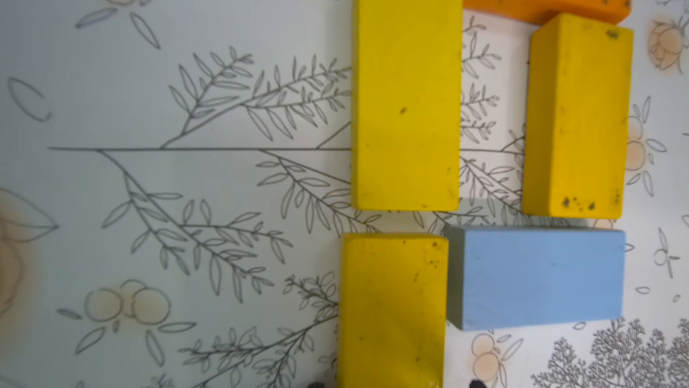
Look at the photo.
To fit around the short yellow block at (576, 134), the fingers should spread 0.031 metres.
